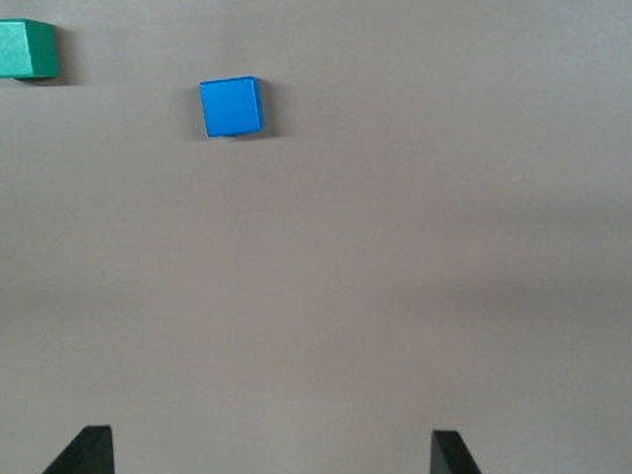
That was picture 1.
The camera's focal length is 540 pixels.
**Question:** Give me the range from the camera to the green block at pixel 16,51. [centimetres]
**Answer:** 48.1

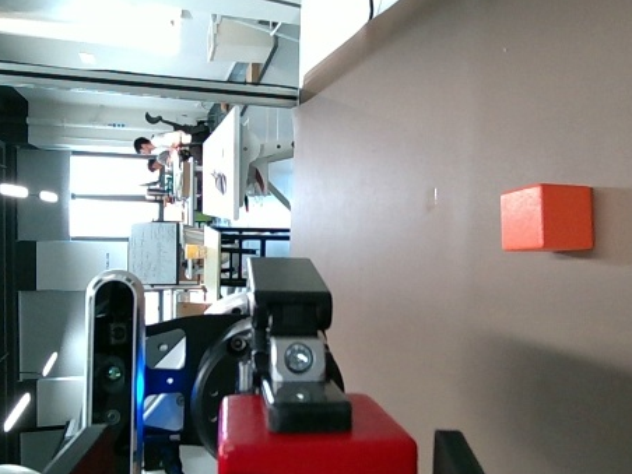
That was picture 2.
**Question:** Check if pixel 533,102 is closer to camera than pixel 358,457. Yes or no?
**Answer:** no

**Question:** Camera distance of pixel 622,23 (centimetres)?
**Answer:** 38.9

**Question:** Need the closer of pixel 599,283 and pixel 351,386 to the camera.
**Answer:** pixel 599,283

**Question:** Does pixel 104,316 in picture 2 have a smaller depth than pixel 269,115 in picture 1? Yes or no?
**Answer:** yes

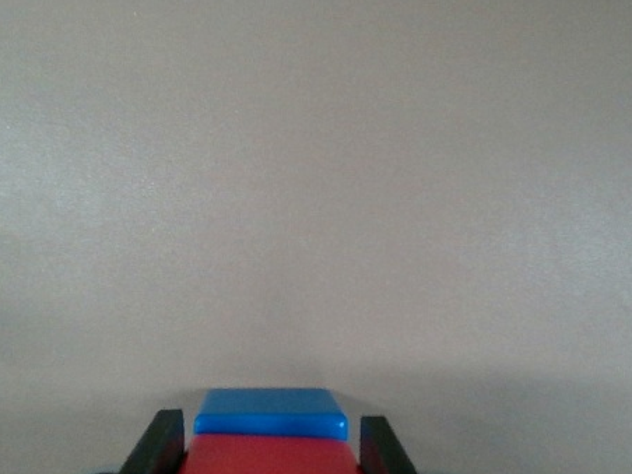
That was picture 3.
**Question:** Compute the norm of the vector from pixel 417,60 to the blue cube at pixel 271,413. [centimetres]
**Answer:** 15.9

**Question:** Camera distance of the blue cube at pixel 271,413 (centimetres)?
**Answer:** 17.7

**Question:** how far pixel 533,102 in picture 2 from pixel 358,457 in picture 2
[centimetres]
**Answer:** 41.4

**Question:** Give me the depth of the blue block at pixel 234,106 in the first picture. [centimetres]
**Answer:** 49.7

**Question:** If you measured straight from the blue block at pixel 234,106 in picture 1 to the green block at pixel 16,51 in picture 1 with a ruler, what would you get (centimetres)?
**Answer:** 19.9

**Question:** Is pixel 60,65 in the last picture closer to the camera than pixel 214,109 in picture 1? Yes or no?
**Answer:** yes

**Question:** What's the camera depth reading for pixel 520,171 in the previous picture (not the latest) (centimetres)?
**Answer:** 49.2

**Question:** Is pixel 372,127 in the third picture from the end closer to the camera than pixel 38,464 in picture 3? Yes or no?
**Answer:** no

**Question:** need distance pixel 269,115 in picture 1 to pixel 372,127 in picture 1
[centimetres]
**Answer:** 10.4

